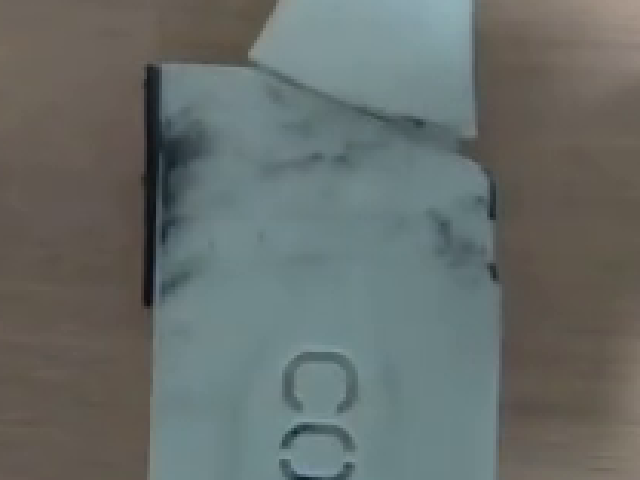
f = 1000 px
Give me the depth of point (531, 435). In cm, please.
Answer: 14.8cm, roughly.
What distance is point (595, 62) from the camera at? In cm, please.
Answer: Close to 15.5cm.
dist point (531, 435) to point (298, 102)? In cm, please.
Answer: The distance is about 6.4cm.
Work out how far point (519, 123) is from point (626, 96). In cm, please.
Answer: Somewhere around 1.8cm.
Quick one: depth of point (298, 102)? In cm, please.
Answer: Roughly 11.7cm.
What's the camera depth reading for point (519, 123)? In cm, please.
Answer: It's 15.2cm away.
